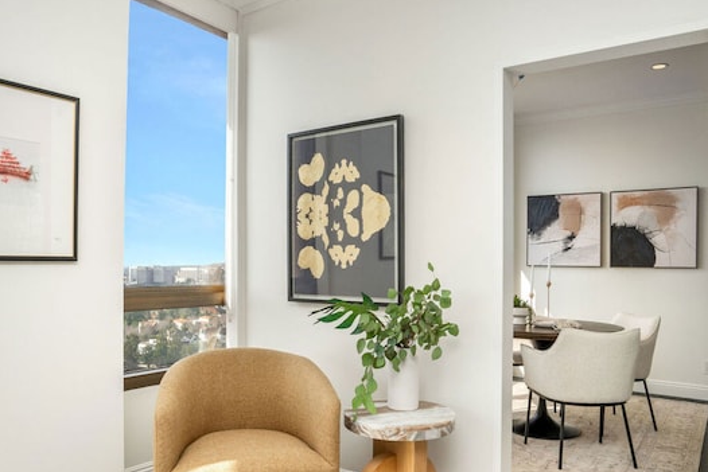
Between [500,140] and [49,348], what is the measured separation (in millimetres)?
2088

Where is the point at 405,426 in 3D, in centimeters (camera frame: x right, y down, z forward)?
(20, 74, 229)

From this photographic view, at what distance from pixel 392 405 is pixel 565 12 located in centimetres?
180

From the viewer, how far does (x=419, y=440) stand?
2.30 meters

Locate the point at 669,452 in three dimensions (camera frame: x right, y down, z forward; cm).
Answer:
(202, 139, 381)

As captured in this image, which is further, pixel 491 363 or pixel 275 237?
pixel 275 237

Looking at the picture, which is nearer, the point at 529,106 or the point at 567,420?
the point at 567,420

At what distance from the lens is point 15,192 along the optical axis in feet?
7.49

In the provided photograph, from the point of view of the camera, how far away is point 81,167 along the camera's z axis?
2.53m

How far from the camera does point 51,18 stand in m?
2.43

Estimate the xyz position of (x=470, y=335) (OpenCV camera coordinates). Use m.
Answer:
(0.53, 0.45, 2.70)

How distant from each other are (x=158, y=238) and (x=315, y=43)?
4.54 ft

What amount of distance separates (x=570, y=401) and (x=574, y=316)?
2503 mm

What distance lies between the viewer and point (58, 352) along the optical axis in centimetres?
240

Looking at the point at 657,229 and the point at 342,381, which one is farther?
the point at 657,229

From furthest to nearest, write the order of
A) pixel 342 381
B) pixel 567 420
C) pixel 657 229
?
pixel 657 229 → pixel 567 420 → pixel 342 381

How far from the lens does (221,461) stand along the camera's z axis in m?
2.11

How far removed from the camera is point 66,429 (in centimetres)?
240

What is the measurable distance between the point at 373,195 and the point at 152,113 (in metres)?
1.30

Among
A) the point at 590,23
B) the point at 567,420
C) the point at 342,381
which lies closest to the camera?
the point at 590,23

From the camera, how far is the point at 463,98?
2763mm

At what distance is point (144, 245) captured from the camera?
10.4ft

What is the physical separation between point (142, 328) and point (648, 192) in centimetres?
454
